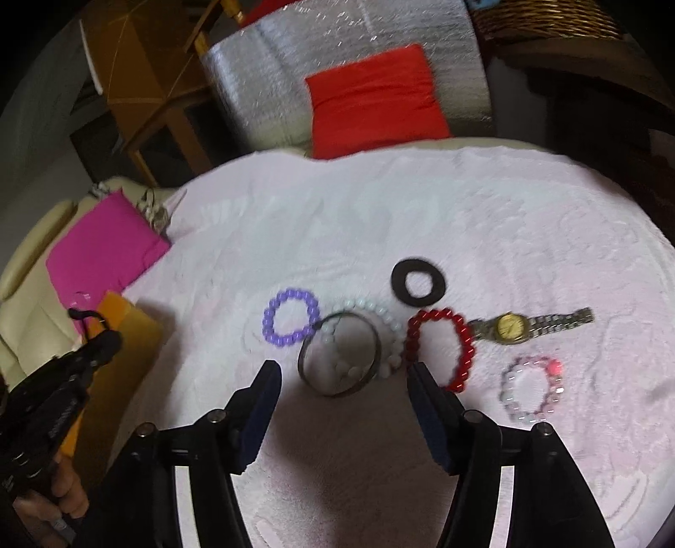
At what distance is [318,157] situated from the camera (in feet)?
2.231

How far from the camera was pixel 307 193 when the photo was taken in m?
0.424

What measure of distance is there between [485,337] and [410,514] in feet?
0.403

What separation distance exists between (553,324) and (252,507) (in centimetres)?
24.5

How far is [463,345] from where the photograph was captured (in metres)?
0.159

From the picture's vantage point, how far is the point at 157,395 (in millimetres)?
218

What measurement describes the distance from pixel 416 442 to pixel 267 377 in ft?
0.304

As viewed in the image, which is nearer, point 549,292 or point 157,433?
point 157,433

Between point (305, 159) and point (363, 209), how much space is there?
39.3 centimetres

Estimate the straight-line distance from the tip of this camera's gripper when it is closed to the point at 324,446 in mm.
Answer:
59

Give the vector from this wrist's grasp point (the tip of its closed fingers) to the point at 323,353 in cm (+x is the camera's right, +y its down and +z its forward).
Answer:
(-1.4, 0.5, 5.9)

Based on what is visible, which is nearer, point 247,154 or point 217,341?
point 217,341

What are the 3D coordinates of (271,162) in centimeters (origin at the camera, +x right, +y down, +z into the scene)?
(-17.6, -33.5, 57.0)

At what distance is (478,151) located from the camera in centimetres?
35.1

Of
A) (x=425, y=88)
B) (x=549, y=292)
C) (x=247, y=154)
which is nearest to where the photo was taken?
(x=549, y=292)

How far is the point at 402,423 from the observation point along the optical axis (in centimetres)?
13.8

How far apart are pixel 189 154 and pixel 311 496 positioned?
1.128 metres

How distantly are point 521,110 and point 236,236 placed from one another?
972mm

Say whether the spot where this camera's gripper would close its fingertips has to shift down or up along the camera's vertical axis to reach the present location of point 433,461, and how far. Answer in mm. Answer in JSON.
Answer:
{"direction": "down", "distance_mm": 55}

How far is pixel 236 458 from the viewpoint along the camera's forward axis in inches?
2.45

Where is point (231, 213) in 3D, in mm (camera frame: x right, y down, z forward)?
(-249, -189, 532)

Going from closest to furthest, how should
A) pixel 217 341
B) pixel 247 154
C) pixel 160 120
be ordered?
pixel 217 341 < pixel 160 120 < pixel 247 154

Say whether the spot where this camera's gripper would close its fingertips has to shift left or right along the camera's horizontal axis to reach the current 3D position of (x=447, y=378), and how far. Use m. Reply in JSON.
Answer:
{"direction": "right", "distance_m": 0.065}

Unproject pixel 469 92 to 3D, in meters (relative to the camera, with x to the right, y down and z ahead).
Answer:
(0.424, -0.678, 0.582)

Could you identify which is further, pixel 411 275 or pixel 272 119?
pixel 272 119

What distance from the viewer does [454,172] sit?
1.047 ft

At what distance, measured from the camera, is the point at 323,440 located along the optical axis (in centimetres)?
14.5
